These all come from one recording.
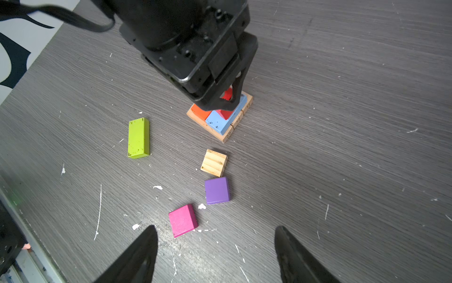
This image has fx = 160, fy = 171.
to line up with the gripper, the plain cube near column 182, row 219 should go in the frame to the right.
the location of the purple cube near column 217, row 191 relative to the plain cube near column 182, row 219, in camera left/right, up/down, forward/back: 1.8 inches right, 1.4 inches up and 0.0 inches back
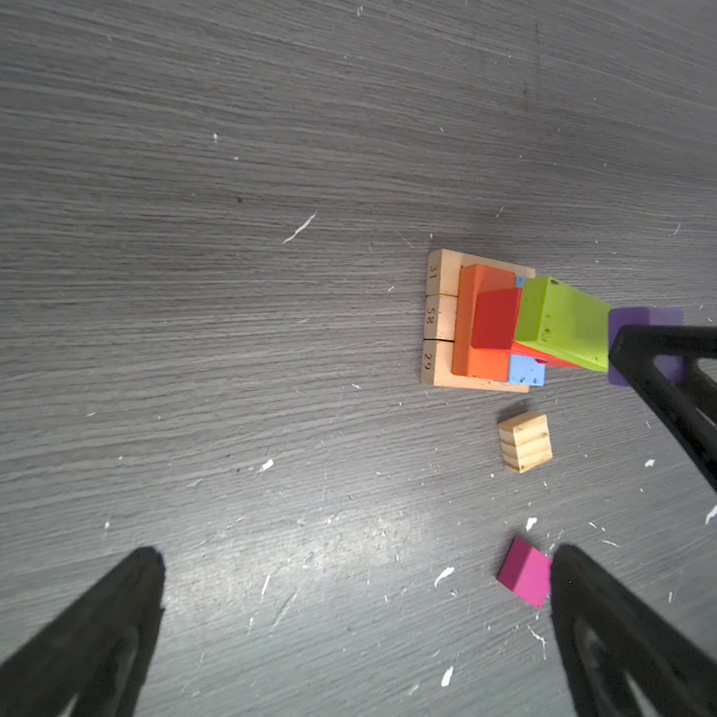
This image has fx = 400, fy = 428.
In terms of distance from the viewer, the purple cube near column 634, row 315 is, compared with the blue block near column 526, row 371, closer.
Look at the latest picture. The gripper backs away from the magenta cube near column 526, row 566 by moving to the left.
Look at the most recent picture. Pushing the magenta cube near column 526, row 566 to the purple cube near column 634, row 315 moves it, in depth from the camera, closer
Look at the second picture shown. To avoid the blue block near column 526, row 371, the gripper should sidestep left.
